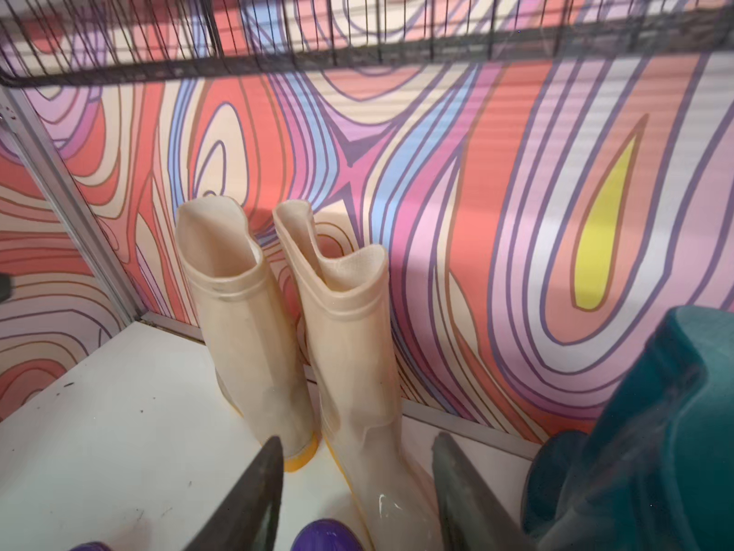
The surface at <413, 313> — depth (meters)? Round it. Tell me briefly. I'd say 0.37 m.
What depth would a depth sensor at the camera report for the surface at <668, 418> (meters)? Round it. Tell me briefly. The surface at <668, 418> sits about 0.10 m away.
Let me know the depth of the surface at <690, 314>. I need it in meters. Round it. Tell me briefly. Somewhere near 0.13 m.
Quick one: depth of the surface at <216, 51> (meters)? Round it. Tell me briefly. 0.30 m or so.
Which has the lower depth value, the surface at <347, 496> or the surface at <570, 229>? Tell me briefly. The surface at <570, 229> is nearer.
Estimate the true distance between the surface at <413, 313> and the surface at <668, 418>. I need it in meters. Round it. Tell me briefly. About 0.28 m, straight-line.
